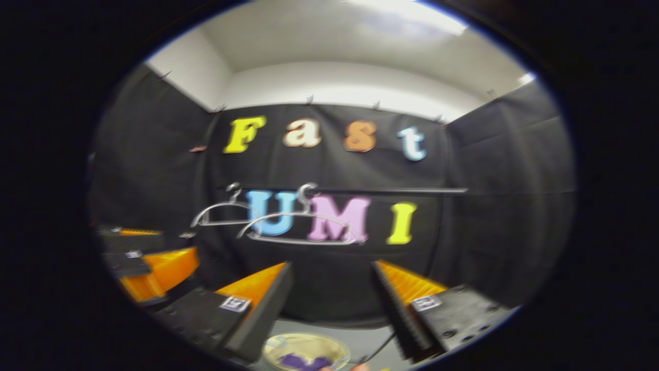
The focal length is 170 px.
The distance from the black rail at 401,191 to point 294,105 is 43.5 in.
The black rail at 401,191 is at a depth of 14.4 in.
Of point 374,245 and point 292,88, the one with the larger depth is point 292,88.
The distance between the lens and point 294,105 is 42.3 in.
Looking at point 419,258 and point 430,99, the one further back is point 430,99.
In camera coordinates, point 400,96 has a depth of 47.4 in.
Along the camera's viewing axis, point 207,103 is 40.2 in out.
